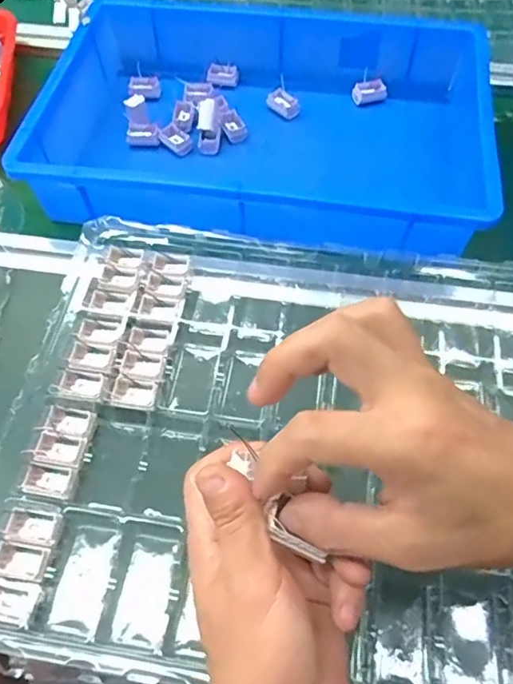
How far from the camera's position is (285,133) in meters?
0.632

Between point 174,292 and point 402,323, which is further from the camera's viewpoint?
point 174,292

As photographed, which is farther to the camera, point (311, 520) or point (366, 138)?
point (366, 138)

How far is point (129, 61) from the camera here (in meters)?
0.691

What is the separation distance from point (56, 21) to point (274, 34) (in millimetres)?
303

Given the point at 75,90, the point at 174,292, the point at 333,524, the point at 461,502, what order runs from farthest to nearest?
the point at 75,90 > the point at 174,292 > the point at 333,524 > the point at 461,502

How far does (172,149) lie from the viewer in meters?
0.607

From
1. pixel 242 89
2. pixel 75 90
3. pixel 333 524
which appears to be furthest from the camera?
pixel 242 89

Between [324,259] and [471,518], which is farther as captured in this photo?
[324,259]

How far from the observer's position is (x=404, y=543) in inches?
8.70

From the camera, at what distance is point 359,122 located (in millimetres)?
650

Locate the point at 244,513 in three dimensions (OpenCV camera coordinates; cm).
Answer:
(-0.5, 7.3, 23.5)

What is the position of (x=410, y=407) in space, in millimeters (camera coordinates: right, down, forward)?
(60, 26, 215)

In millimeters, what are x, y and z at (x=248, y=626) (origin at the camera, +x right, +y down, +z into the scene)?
(-3, 114, 219)

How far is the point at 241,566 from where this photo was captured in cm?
22.8

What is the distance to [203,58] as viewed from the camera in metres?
0.664

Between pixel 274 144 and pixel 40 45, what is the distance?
0.348 m

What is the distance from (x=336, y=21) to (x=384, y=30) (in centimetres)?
5.4

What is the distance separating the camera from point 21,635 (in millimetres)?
343

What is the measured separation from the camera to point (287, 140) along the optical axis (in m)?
0.629

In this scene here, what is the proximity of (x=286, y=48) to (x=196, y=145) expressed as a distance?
157 mm

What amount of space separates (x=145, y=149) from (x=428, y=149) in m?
0.315

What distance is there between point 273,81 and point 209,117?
123mm
